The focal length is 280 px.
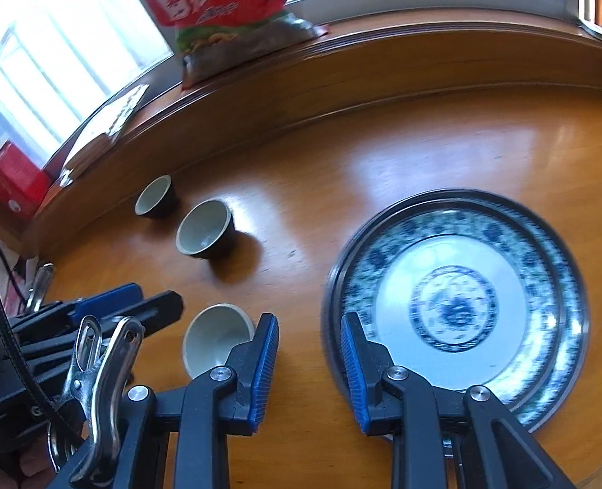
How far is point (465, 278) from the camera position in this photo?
14.3 cm

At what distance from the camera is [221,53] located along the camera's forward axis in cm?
23.6

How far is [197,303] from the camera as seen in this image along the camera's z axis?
0.721 feet

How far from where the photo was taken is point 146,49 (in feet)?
1.185

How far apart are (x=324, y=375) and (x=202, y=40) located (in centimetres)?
31.6

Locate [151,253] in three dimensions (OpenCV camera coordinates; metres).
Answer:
(-0.167, 0.010, 0.279)

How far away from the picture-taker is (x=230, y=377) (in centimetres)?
7.5

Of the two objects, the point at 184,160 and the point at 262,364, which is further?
the point at 184,160

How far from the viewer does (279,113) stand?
286 mm

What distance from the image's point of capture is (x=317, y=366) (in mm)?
161

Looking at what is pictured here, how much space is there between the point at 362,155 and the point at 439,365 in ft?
0.610

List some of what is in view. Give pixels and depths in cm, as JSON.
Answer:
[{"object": "blue-and-white patterned plate", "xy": [455, 303], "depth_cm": 13.8}]

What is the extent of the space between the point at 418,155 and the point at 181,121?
0.258 metres

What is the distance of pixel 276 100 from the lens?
272 millimetres

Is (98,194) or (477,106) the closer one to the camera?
(477,106)

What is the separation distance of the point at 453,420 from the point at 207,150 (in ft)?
1.147

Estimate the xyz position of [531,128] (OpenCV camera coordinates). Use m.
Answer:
(0.229, -0.120, 0.189)

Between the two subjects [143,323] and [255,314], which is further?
[255,314]
